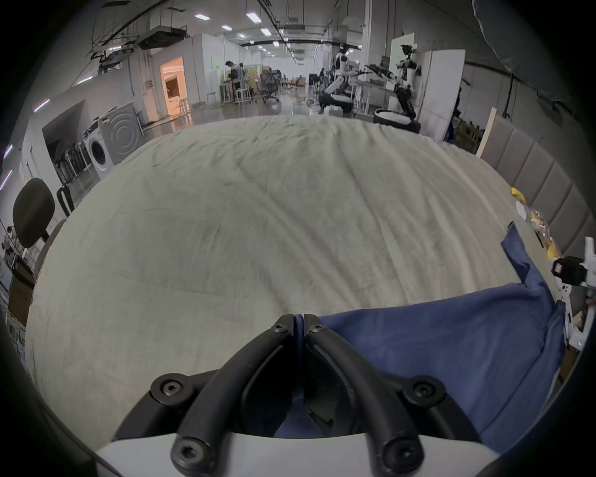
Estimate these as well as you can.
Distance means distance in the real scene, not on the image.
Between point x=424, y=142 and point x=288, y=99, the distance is 4985 millimetres.
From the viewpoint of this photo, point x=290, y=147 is 364 millimetres away.
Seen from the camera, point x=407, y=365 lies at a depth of 104 millimetres.
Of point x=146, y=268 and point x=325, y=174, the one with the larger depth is point x=325, y=174.
